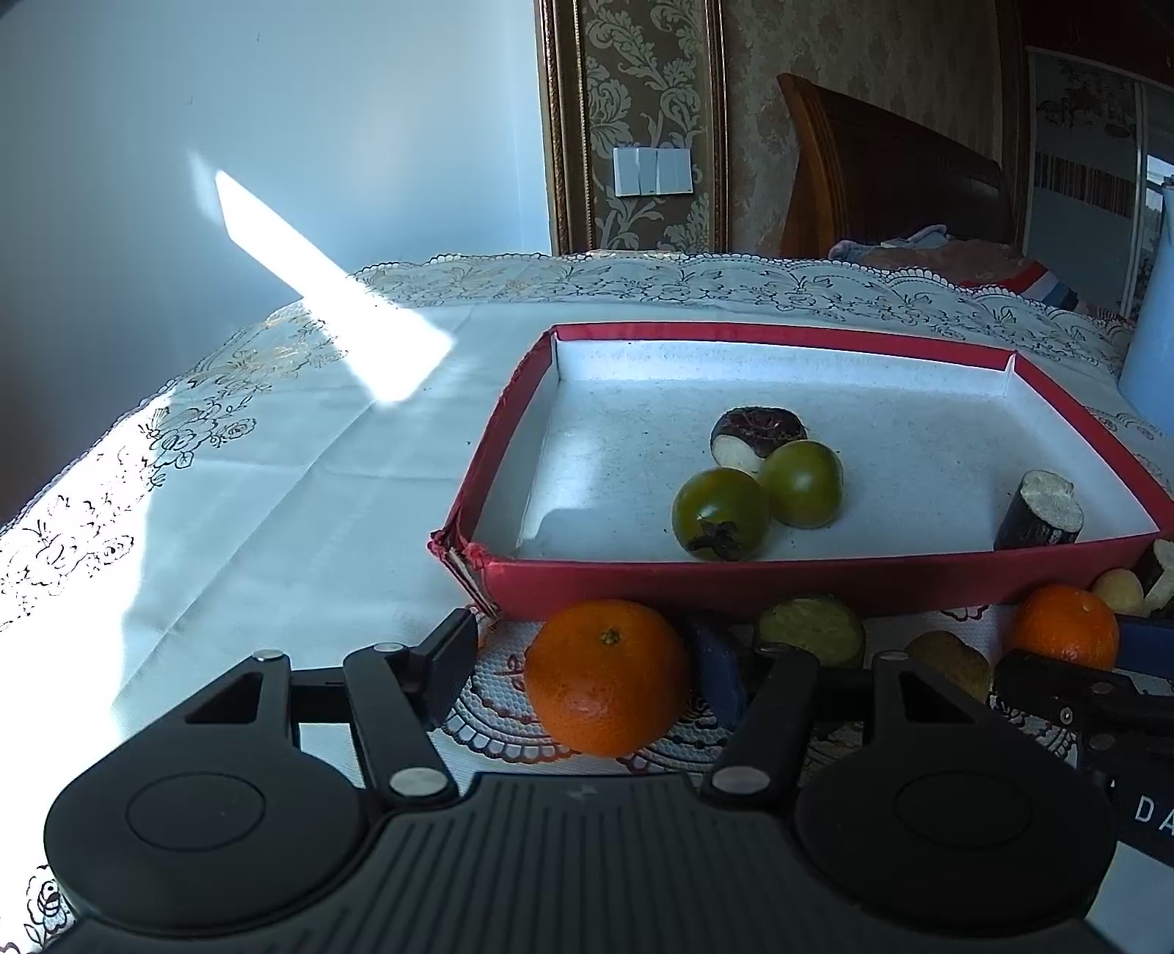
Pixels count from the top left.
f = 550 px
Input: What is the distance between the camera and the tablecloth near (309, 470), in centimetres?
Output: 25.6 cm.
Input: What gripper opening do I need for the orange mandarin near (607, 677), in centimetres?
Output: 4.2 cm.
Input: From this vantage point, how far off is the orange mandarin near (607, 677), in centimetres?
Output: 12.4 cm.
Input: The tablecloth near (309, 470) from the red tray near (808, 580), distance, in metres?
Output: 0.233 m.
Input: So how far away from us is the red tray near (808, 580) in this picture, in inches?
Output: 5.8 in.
